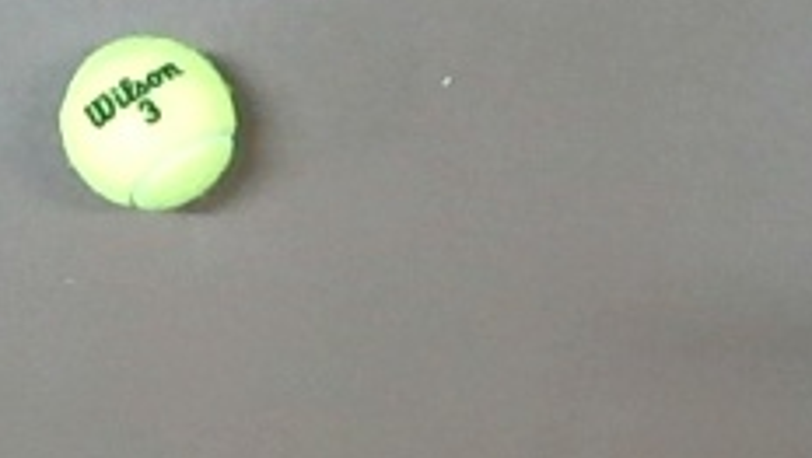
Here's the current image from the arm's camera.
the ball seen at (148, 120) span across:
0.068 m.
